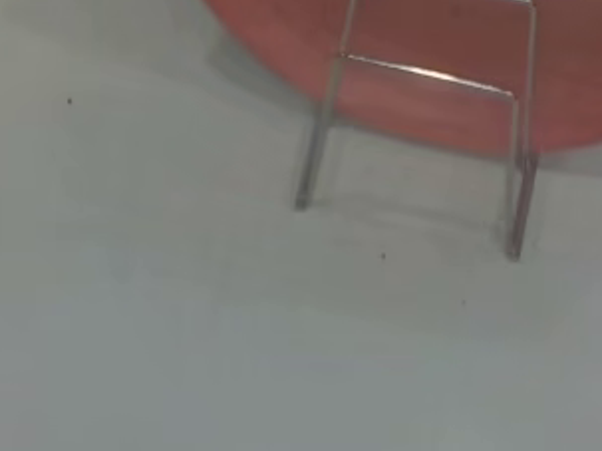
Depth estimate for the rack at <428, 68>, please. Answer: 0.47 meters
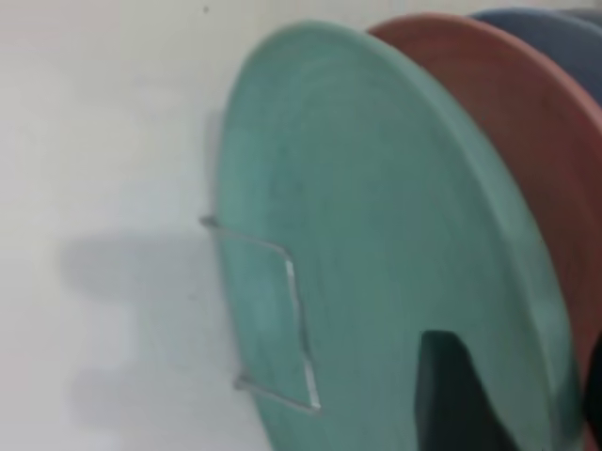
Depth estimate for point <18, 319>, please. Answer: 0.26 meters
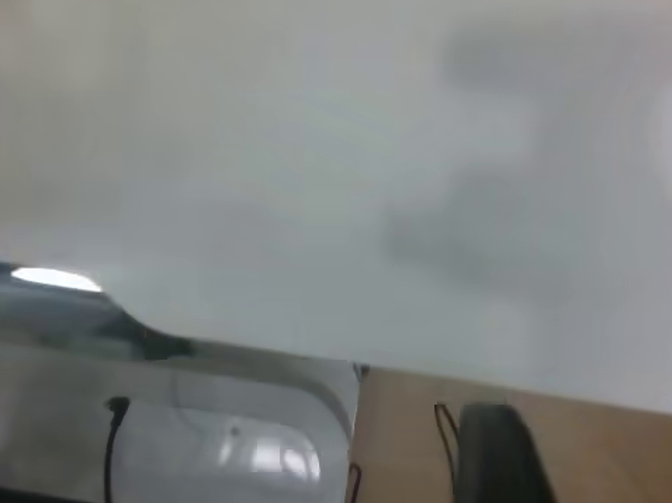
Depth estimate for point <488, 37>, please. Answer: 0.39 meters
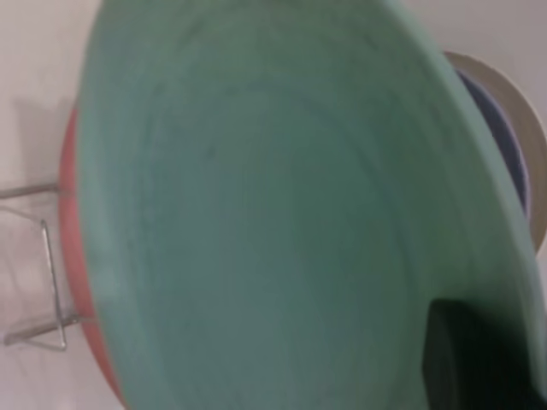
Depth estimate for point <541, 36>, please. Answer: 0.49 meters
